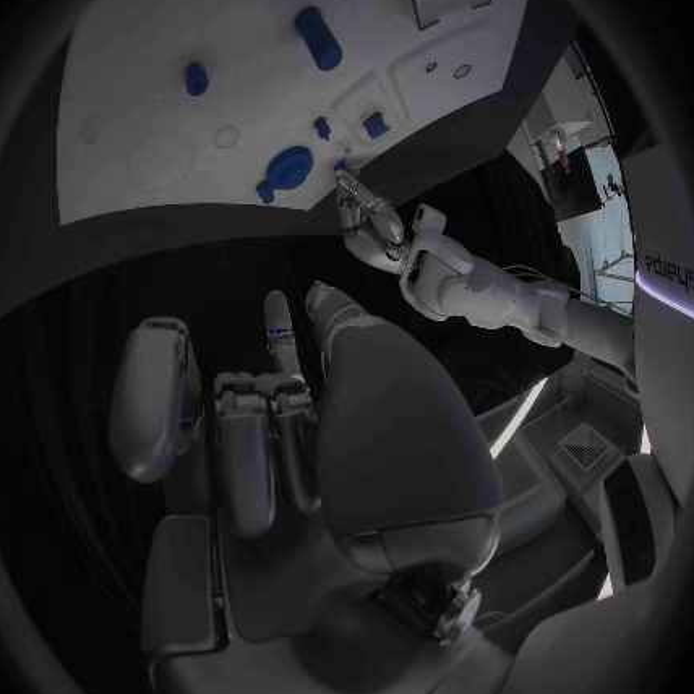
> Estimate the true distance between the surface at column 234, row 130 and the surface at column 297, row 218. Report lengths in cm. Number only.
30.4
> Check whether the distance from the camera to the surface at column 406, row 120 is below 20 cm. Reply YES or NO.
NO
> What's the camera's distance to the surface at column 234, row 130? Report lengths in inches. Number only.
5.6
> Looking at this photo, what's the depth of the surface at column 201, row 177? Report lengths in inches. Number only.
6.6
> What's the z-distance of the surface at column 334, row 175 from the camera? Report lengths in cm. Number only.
32.8
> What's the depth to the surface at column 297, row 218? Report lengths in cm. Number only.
43.8
